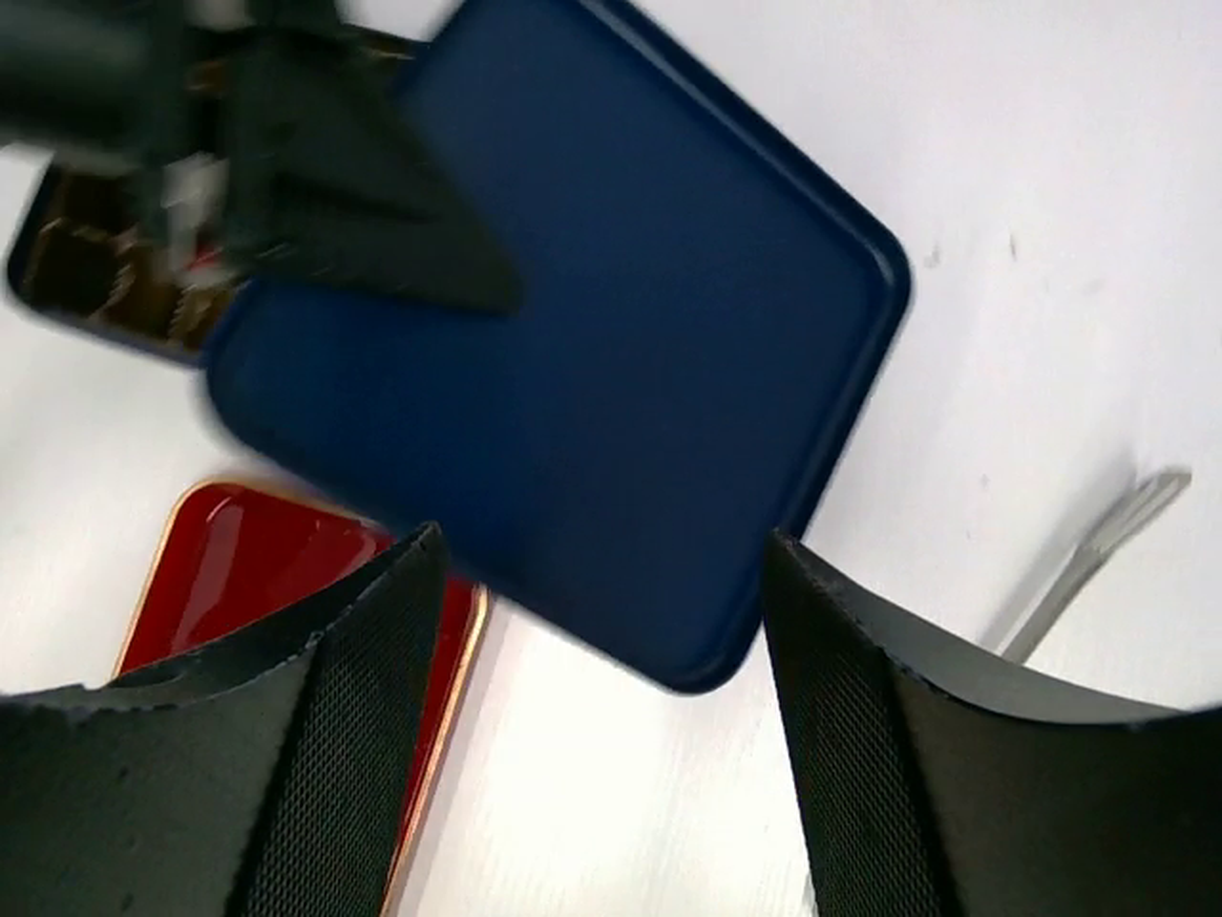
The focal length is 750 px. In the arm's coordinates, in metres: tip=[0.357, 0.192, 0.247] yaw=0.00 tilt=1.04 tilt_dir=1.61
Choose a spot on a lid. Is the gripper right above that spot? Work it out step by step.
Lid: at (611, 325)
Going straight down, the gripper lands at: (623, 559)
Gap right in the image ≈ -0.004 m
Gap up in the image ≈ 0.075 m
Image right, in the arm's axes = (cos(yaw), sin(yaw)) = (cos(0.00), sin(0.00)) = (1.000, 0.000)
Image up, in the arm's axes = (-sin(yaw), cos(yaw)) = (0.000, 1.000)
Move = gap right × image right + gap up × image up = -0.004 × (1.000, 0.000) + 0.075 × (0.000, 1.000) = (-0.004, 0.075) m
Target = tip + move = (0.357, 0.192) + (-0.004, 0.075) = (0.353, 0.267) m
Length of the move = √((-0.004)² + 0.075²) = 0.075 m
Lined up (within 0.02 m)? 0.075 ≥ 0.02, so no
